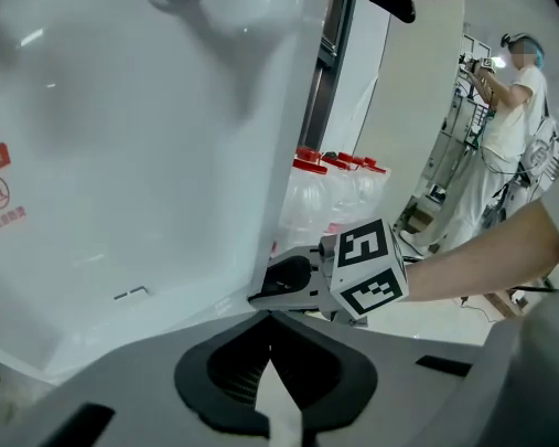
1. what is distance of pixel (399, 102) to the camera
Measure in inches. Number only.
27.3
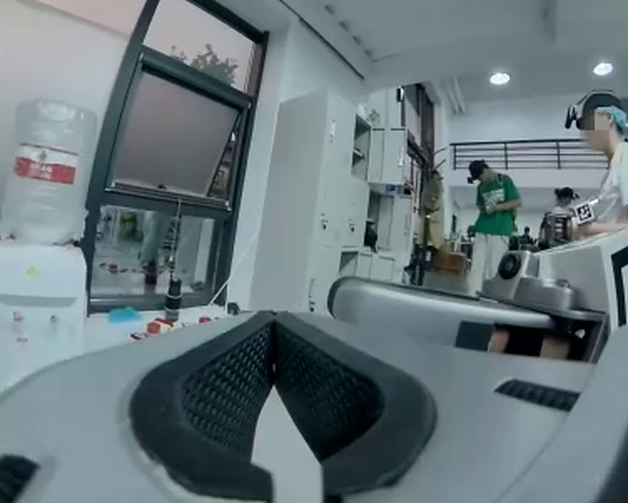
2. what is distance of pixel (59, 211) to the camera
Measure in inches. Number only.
20.8
